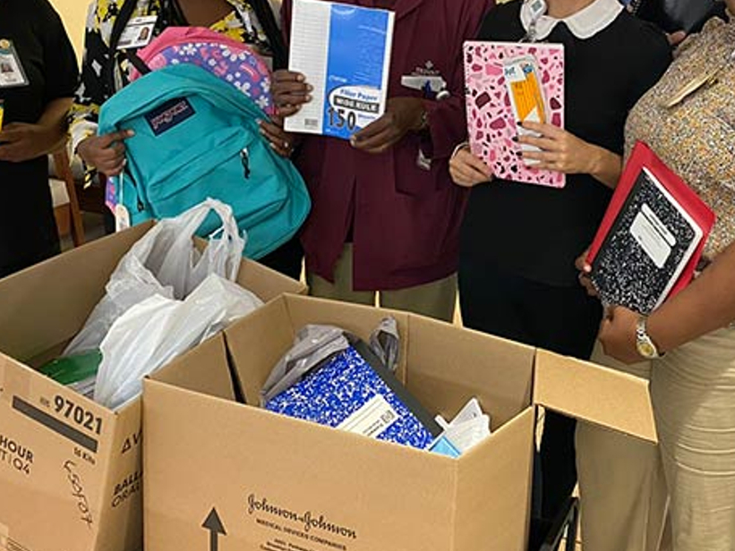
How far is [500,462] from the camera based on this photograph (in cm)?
97

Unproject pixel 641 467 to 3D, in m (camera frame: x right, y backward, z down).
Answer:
(0.52, -1.80, 0.37)

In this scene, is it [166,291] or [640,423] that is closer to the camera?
[640,423]

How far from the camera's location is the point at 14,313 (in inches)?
53.4

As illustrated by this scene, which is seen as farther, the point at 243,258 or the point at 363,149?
the point at 363,149

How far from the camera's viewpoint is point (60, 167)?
431 centimetres

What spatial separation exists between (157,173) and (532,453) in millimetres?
1108

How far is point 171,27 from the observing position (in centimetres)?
197

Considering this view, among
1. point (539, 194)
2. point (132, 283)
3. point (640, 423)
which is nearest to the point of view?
point (640, 423)

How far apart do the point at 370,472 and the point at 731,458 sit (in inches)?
34.1

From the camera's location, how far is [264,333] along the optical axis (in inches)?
49.8

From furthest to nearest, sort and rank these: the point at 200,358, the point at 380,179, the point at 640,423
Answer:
the point at 380,179 > the point at 200,358 > the point at 640,423

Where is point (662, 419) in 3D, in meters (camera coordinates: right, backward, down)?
(0.52, -1.67, 0.26)

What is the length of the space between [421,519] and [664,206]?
68cm

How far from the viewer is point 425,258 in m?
2.09

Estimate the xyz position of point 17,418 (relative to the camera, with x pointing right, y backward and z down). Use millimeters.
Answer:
(-391, -1135, 160)

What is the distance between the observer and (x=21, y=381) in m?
1.12

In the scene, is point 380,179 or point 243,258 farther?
point 380,179

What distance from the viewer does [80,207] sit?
4.67 meters

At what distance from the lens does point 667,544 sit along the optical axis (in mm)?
2159

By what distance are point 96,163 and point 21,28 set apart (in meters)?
0.48

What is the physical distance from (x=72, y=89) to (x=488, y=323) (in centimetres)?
117

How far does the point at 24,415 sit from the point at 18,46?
1.31 metres
